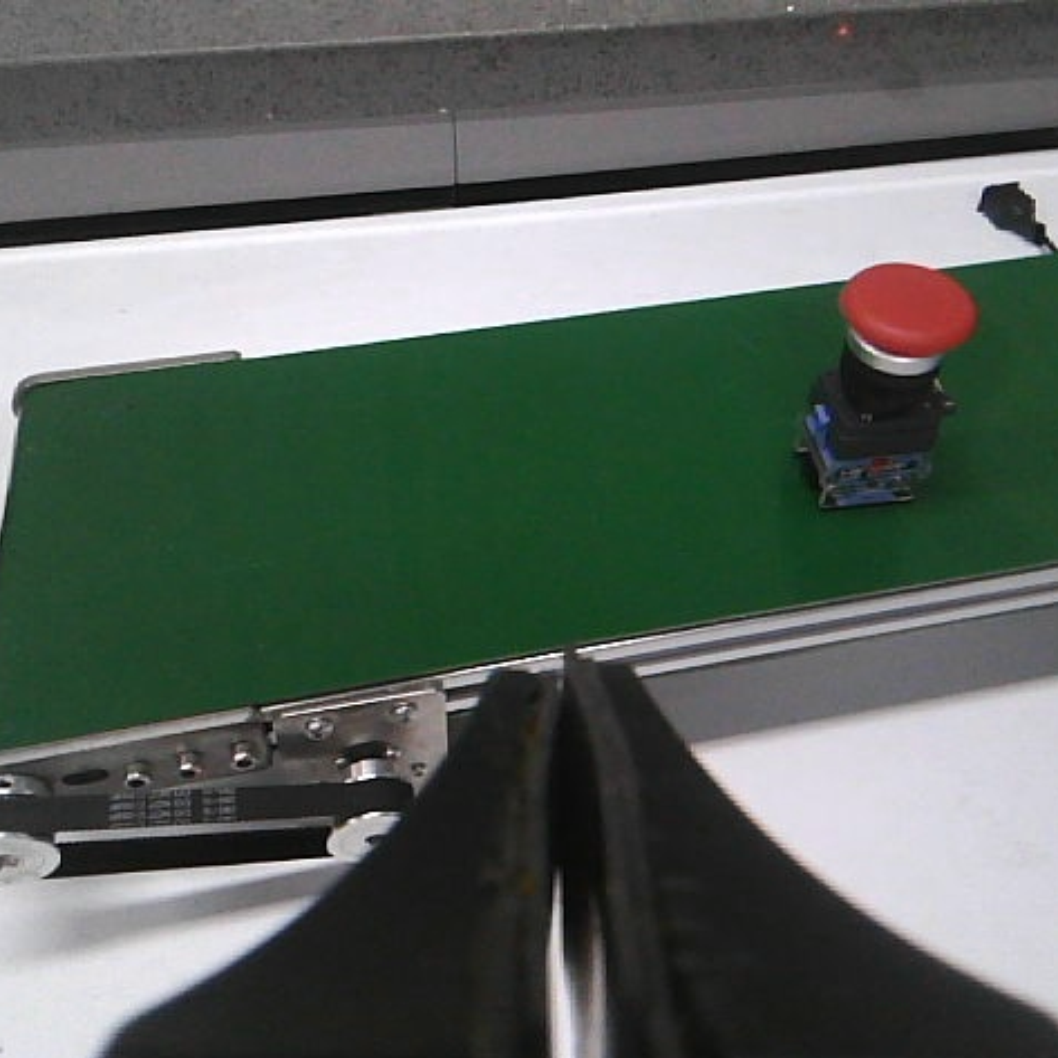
The red button at (x=913, y=312) — depth?
about 31.3 cm

5 cm: is the red button at (x=913, y=312) wider than that?
no

